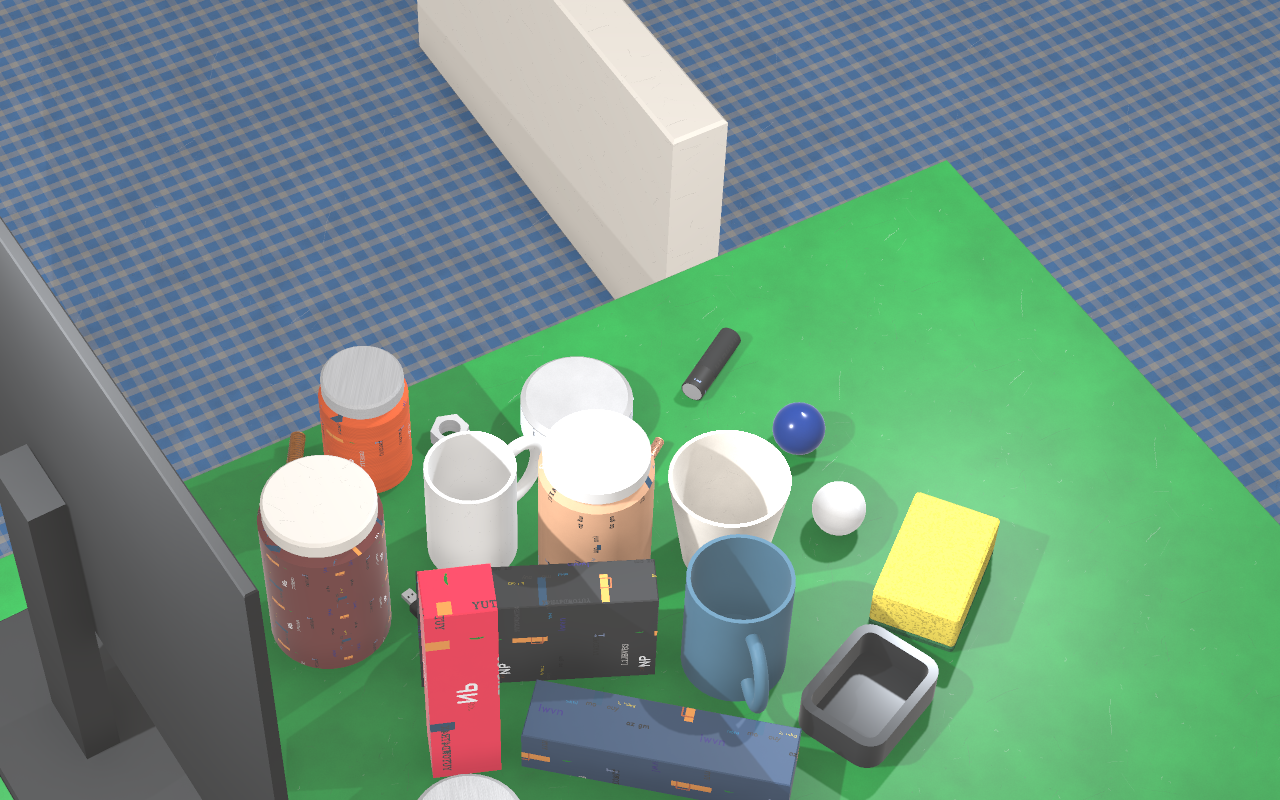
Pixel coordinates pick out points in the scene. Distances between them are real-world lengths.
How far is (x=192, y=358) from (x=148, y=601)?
5.881 feet

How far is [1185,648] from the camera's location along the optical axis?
1903 mm

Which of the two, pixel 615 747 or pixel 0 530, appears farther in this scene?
pixel 0 530

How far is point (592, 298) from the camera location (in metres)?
3.366

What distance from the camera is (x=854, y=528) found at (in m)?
1.941

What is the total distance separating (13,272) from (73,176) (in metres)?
2.074

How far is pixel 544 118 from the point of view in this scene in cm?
333.3

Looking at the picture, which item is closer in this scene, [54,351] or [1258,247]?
[54,351]

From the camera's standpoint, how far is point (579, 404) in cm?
198.6

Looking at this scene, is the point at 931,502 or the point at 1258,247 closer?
the point at 931,502

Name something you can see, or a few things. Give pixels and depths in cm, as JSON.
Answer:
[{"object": "battery", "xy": [711, 363], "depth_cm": 203.8}, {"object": "box", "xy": [657, 745], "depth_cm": 179.1}]

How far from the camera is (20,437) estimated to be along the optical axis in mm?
1655

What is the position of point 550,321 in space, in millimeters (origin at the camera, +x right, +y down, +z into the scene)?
(-113, -99, 3339)

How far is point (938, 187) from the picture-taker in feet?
7.184

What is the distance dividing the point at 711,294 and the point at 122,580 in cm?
68.1

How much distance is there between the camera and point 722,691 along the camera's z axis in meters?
1.856

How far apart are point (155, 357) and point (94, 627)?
1598mm

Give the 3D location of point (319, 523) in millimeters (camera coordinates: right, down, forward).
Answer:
(-214, 82, 1770)
